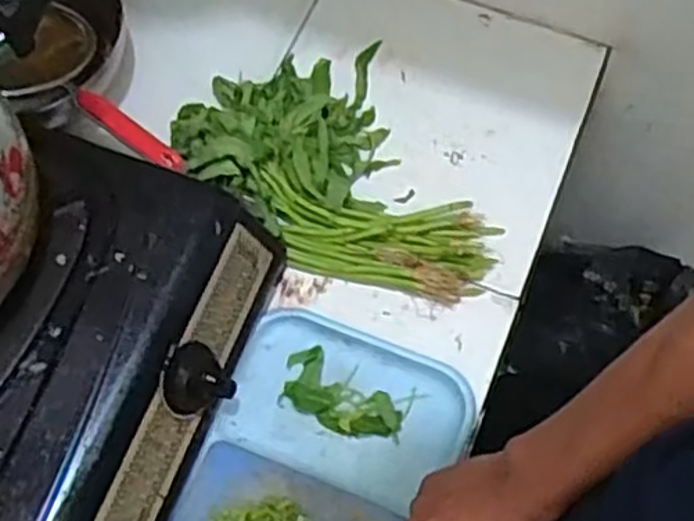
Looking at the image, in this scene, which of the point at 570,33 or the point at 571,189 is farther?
the point at 571,189

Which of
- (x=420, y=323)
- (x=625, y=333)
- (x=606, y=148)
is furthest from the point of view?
(x=625, y=333)

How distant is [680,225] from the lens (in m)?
0.992

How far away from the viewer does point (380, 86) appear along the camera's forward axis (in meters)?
0.814

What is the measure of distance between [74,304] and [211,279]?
0.326 feet

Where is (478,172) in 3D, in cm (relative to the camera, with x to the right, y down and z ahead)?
(12.3, -8.2, 79.5)

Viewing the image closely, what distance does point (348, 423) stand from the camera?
67.3cm

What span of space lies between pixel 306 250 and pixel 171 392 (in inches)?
7.36

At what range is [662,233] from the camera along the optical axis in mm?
1006

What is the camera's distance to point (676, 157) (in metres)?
0.936

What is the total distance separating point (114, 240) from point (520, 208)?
1.199ft

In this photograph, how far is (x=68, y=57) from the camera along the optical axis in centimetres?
80.8

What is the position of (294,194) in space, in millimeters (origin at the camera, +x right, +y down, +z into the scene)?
(-46, -57, 746)

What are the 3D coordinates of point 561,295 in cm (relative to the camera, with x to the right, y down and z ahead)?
(26.5, 4.4, 104.3)

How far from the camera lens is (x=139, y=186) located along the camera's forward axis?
647 mm

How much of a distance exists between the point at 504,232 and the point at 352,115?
183 mm

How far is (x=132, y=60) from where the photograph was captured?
851 mm

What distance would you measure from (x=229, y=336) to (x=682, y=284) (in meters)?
0.579

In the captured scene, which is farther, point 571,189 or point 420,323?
point 571,189

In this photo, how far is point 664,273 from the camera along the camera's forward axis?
3.380ft

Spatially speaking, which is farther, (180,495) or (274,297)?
(274,297)

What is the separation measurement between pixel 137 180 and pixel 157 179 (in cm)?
1.4

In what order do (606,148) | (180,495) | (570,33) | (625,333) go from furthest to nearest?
(625,333) → (606,148) → (570,33) → (180,495)
